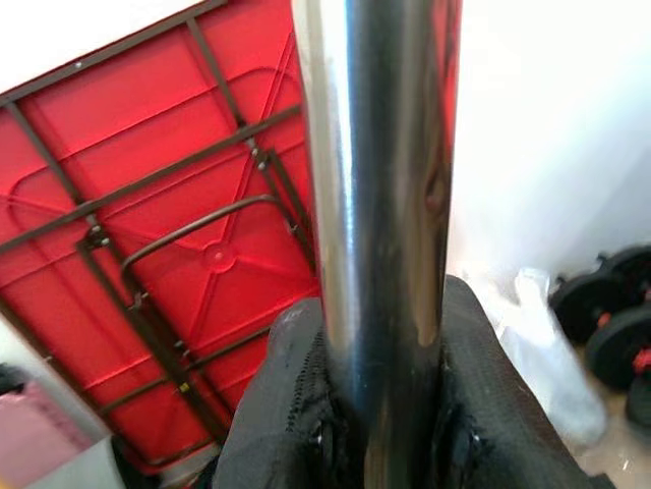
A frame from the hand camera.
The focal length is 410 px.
Checking: how far is the spot at pixel [55, 368] from my camera right now? Tell me briefly.
Maybe 90.0cm.
Checking: how far is the spot at pixel [249, 235] from my camera right now? Tell me briefly.
Maybe 89.5cm.
Checking: how far is the spot at pixel [400, 413] from my camera right now? Tell me briefly.
Maybe 6.3cm.
